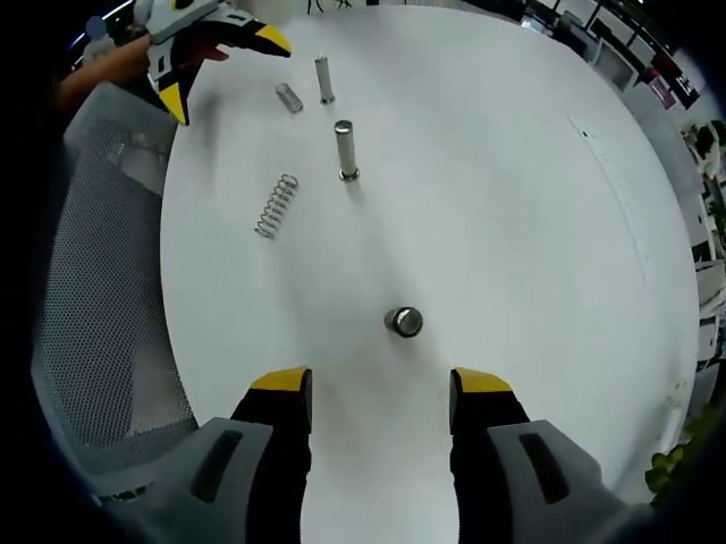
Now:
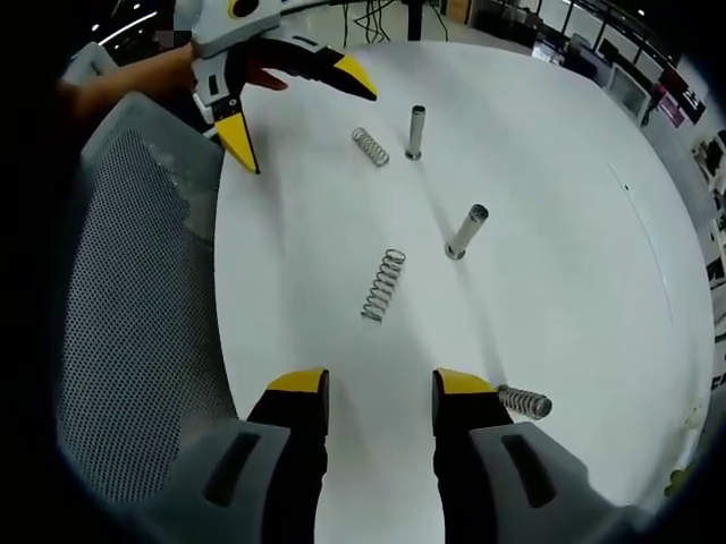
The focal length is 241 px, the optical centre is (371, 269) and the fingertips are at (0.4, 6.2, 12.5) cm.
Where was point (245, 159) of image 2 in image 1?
[178, 116]
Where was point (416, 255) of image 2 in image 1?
[314, 184]
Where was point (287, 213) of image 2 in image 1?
[220, 160]
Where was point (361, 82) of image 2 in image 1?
[277, 43]
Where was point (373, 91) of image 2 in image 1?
[288, 49]
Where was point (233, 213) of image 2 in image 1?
[180, 166]
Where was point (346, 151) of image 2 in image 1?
[272, 104]
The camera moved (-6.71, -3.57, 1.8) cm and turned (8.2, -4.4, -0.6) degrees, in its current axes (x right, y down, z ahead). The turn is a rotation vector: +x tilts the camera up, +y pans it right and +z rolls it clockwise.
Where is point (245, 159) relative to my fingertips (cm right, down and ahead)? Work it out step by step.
Match in image 1: (178, 116)
Lens distortion: too large to triangulate
Depth by eye: about 13.3 cm
Right of the camera: about -8.4 cm
Down from the camera: about -7.4 cm
Offset = (right, down, depth) - fingertips = (-8.4, -7.4, 13.3) - (0.4, 6.2, 12.5) = (-8.8, -13.6, 0.8) cm
Between the fingers? no
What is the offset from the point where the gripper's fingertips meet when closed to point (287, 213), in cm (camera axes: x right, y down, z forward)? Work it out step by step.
Match in image 1: (220, 160)
Lens distortion: too large to triangulate
Depth by eye: about 20.1 cm
Right of the camera: about -7.5 cm
Down from the camera: about -5.0 cm
Offset = (right, down, depth) - fingertips = (-7.5, -5.0, 20.1) - (0.4, 6.2, 12.5) = (-7.9, -11.2, 7.6) cm
Between the fingers? no
